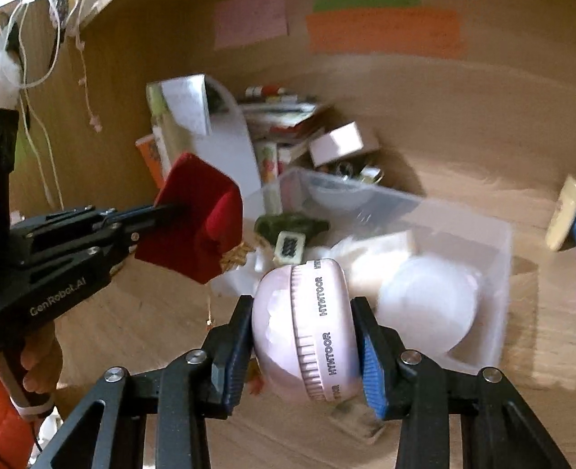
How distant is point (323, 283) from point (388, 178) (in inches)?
13.16

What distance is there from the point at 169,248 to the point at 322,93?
319 mm

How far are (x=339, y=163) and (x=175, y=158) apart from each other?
23.5 cm

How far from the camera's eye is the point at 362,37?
287 mm

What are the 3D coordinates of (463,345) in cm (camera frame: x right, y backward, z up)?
(14.7, -18.7, -9.4)

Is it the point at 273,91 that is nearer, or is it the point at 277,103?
the point at 277,103

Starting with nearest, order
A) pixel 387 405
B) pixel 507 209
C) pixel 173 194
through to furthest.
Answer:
pixel 387 405
pixel 173 194
pixel 507 209

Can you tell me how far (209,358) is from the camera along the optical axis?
77 mm

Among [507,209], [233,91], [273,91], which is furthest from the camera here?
[233,91]

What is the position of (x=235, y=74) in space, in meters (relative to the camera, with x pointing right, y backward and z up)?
(-0.093, -0.416, 0.272)

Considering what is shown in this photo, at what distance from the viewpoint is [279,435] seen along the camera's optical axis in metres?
0.166

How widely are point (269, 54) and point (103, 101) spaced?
272 mm

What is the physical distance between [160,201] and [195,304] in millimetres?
160

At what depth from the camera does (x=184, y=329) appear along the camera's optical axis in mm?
259

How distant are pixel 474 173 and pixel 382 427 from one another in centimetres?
32.8

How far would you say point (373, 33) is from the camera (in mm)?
276

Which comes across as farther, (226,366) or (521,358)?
(521,358)

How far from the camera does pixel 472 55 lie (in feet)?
0.739

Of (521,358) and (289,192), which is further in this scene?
(289,192)

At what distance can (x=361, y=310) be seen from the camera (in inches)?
4.03

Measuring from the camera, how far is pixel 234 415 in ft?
0.601

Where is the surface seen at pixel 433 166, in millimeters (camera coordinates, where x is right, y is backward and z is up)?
(200, -340, 94)

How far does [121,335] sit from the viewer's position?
0.849ft
